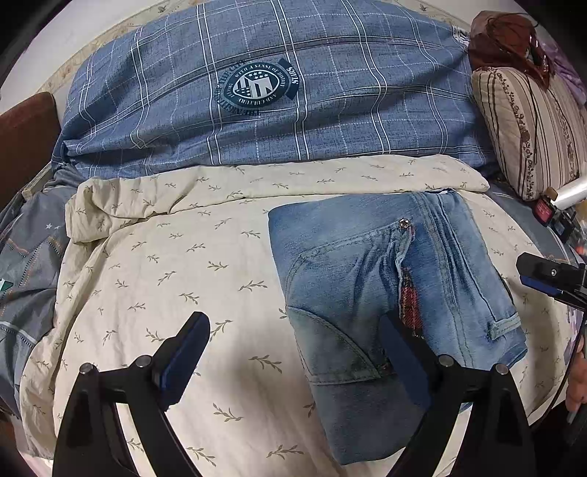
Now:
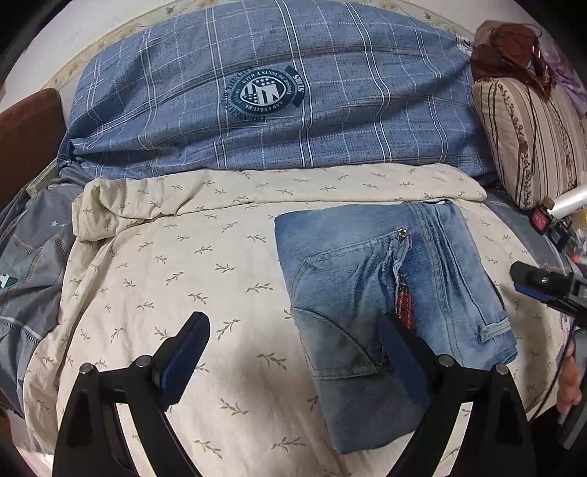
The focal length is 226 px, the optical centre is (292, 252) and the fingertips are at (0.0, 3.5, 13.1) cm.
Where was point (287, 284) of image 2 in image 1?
[282, 281]
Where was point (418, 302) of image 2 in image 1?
[424, 297]
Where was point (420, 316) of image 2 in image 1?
[427, 314]
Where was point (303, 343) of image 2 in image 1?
[299, 345]
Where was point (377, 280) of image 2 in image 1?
[378, 274]
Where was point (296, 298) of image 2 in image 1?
[290, 296]
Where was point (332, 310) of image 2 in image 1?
[329, 309]
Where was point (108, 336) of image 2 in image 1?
[100, 338]
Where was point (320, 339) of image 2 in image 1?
[316, 340]
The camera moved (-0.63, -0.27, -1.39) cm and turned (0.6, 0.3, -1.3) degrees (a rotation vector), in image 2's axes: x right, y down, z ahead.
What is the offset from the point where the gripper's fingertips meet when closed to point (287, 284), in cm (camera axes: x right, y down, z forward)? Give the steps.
Match in image 1: (282, 281)
Lens distortion: small
Without the rotation = (282, 281) rotated by (-0.6, -0.3, 1.3) degrees = (280, 283)
Shift in x = 280 − 287 = -7 px, too small to triangulate
Estimated depth ≈ 20.4 cm
Right of the camera = (x − centre x) × depth ÷ focal length = (287 − 292) × 20.4 ÷ 226 = -0.5 cm
Down from the camera = (y − centre y) × depth ÷ focal length = (284 − 252) × 20.4 ÷ 226 = 2.9 cm
From the fingertips = (right, down, depth) − fingertips = (-0.5, 2.9, 20.4) − (0.0, 3.5, 13.1) = (-0.5, -0.6, 7.3) cm
If I closed now, would that point be between the fingertips? no
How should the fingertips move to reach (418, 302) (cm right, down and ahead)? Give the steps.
Match in image 1: (424, 297)
Lens distortion: too large to triangulate
Estimated depth ≈ 14.8 cm
Right of the camera ≈ 9.5 cm
Down from the camera ≈ 3.8 cm
From the fingertips = (right, down, depth) − fingertips = (9.5, 3.8, 14.8) − (0.0, 3.5, 13.1) = (9.5, 0.3, 1.7) cm
If I closed now, would that point be between the fingertips? no
